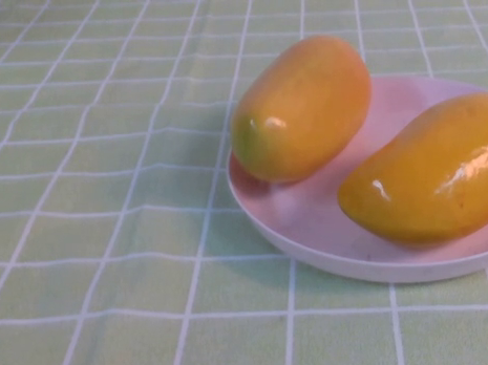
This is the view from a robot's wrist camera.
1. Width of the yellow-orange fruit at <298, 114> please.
60 millimetres
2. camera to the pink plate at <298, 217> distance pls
342 millimetres
